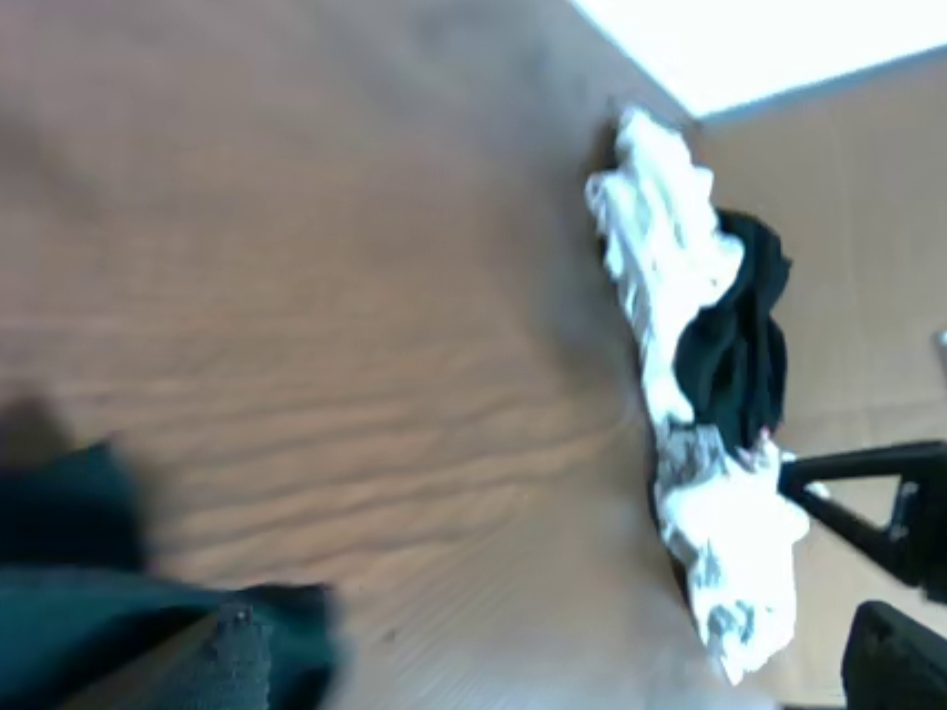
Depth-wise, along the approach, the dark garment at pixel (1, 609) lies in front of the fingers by 23 mm.
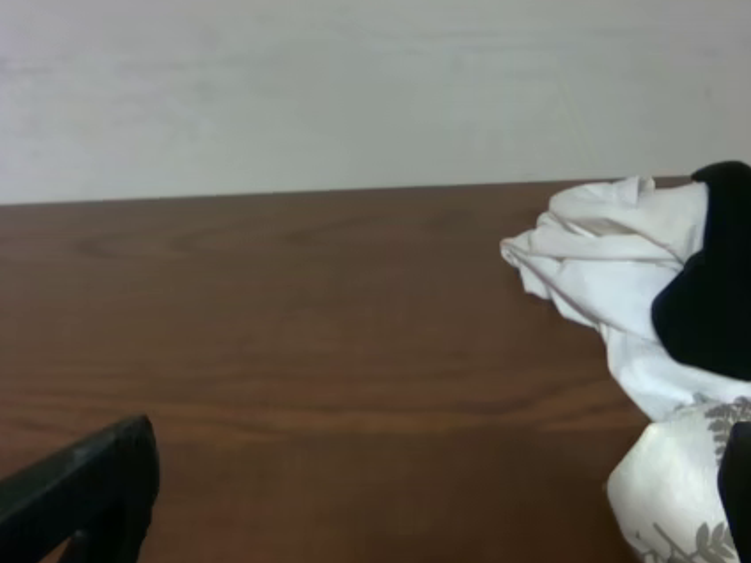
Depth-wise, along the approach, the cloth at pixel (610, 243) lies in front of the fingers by 280 mm.
